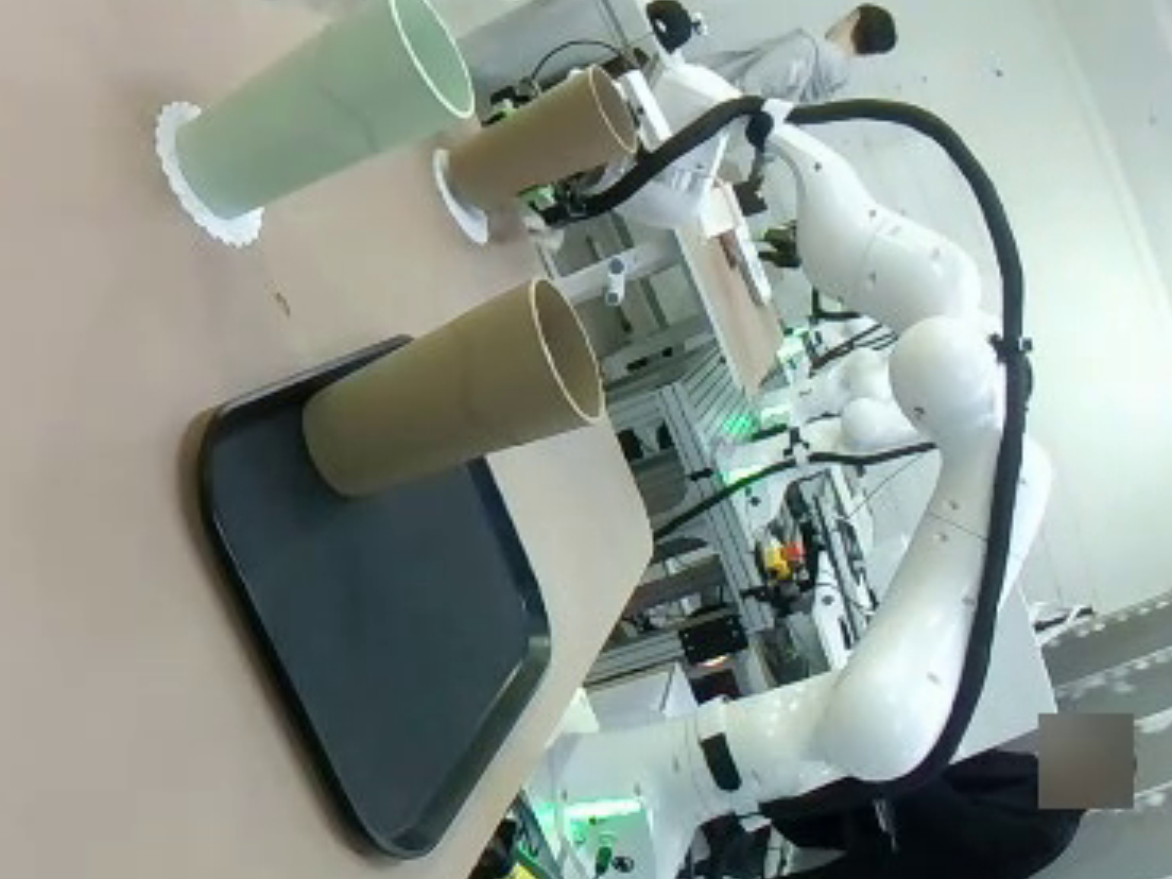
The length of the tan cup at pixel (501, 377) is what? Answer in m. 0.170 m
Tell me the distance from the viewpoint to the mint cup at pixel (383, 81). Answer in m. 0.576 m
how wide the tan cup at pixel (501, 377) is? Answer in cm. 7.1 cm
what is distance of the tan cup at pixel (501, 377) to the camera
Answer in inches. 23.4 in
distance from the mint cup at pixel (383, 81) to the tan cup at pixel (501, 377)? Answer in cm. 17.1 cm
